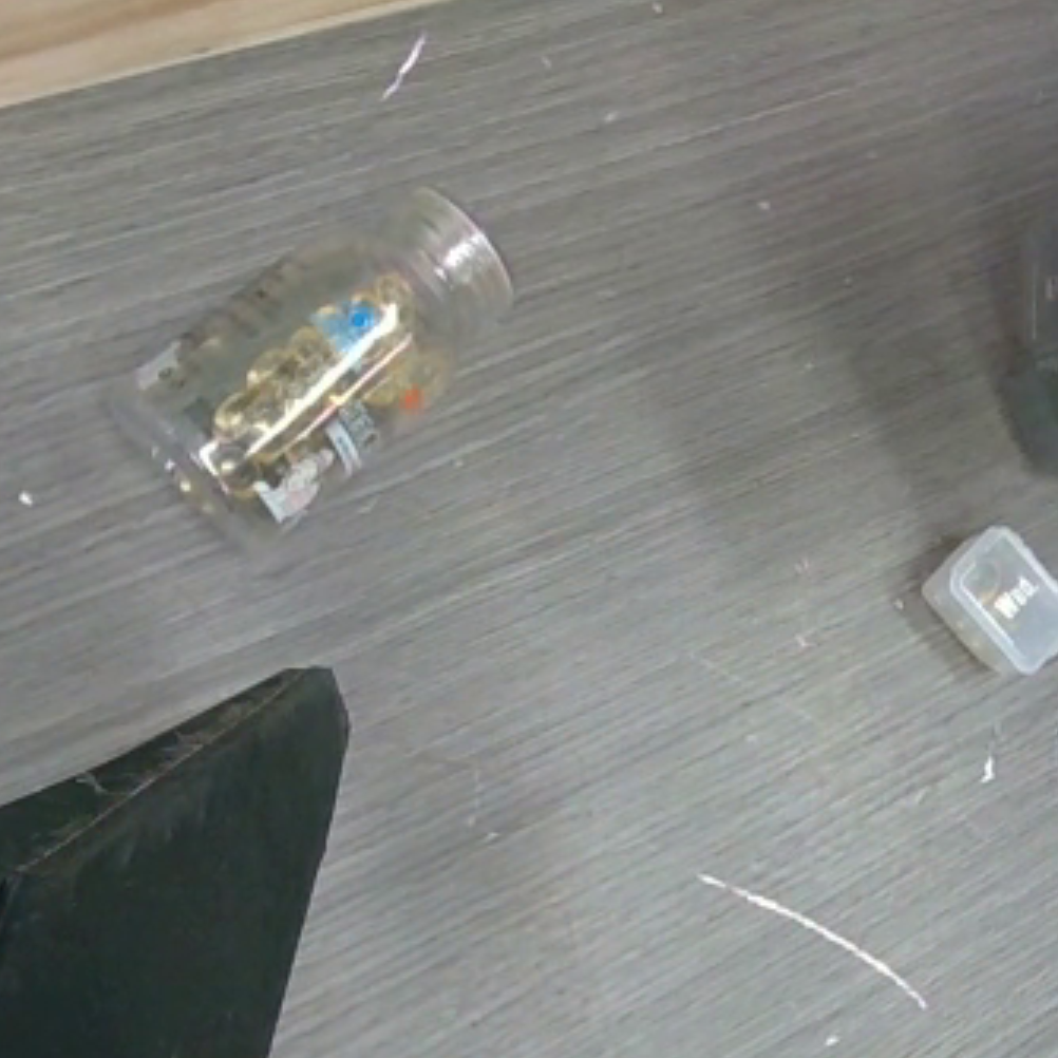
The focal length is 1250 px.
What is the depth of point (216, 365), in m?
0.280
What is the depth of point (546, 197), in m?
0.364
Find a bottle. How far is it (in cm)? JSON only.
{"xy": [296, 381], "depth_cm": 28.4}
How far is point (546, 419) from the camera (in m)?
0.353
